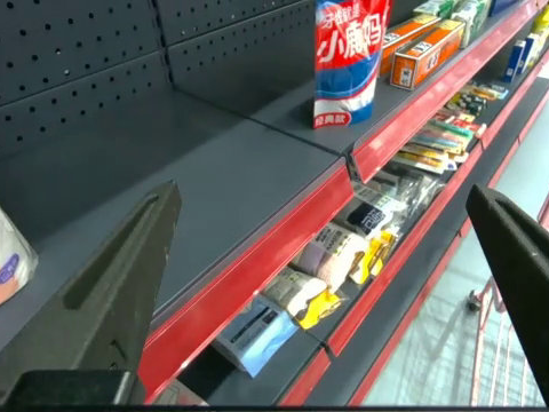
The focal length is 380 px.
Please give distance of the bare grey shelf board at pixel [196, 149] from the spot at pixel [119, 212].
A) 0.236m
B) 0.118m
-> B)
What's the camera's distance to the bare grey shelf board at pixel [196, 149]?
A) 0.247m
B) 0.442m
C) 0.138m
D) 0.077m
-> B)
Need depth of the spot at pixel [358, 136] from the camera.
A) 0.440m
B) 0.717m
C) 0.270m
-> A)
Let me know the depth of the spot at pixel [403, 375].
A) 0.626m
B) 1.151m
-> B)
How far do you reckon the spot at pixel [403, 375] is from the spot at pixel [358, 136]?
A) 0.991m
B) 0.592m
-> A)
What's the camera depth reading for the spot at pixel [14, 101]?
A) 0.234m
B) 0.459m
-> B)
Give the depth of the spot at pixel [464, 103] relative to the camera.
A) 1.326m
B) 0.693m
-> A)
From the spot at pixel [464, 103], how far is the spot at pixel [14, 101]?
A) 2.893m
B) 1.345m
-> B)
